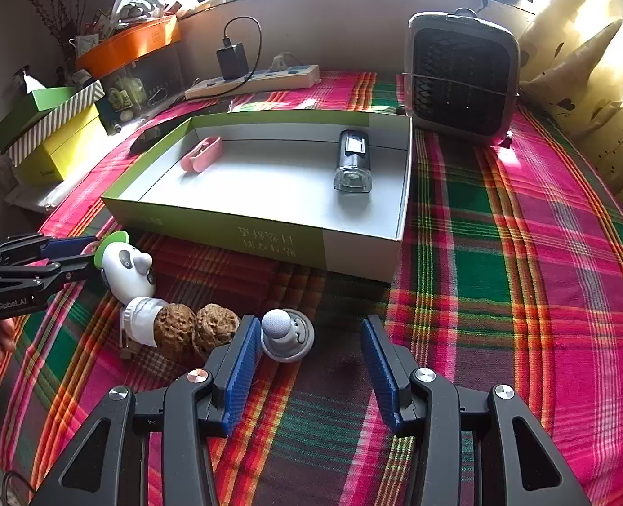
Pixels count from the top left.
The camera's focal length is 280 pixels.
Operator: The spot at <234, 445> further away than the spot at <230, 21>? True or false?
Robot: false
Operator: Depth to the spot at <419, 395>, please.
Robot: 71 mm
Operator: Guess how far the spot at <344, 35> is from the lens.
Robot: 421 mm
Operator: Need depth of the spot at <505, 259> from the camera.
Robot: 148 mm
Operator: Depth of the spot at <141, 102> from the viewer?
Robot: 475 mm
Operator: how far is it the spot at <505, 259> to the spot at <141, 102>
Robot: 701 mm
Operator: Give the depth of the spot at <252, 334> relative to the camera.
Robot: 103 mm
